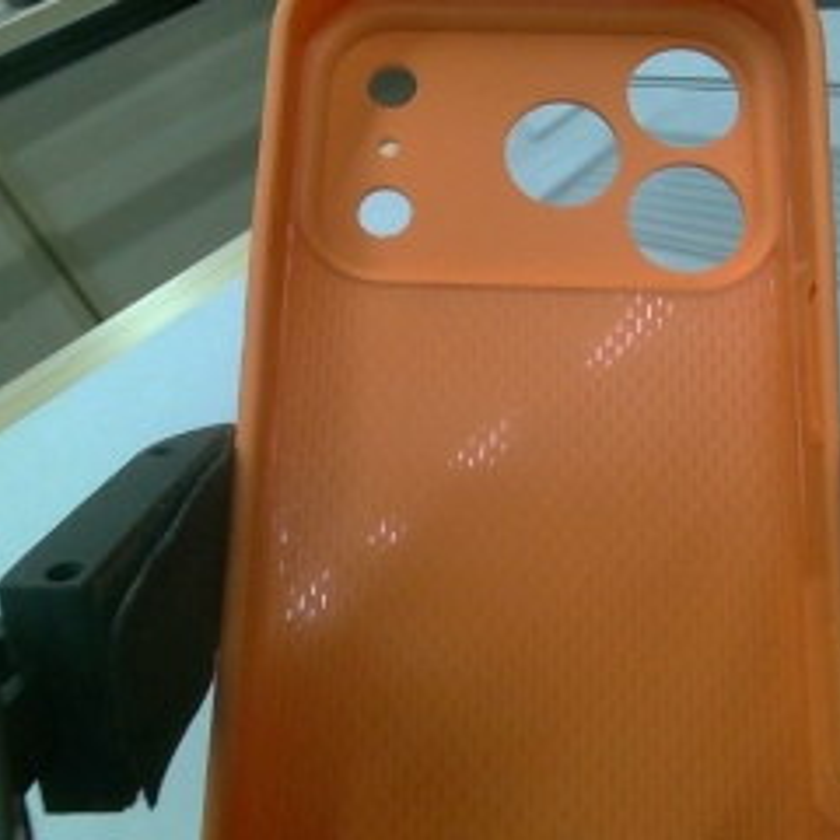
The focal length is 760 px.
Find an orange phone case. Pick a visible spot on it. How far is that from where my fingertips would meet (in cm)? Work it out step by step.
Where the fingertips would meet: pixel (524, 470), depth ≈ 11.4 cm
Orange phone case: pixel (537, 638), depth ≈ 8.8 cm
Forward = object depth - fingertip depth = 8.8 - 11.4 = -2.6 cm
Right of the fingertips ≈ -0.1 cm
Down from the fingertips ≈ 1.8 cm
Straight-line distance = √(forward² + right² + down²) = √((-2.6)² + (-0.1)² + 1.8²) = 3.2 cm
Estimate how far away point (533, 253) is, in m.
0.097
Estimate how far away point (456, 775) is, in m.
0.085
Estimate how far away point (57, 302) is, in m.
1.401
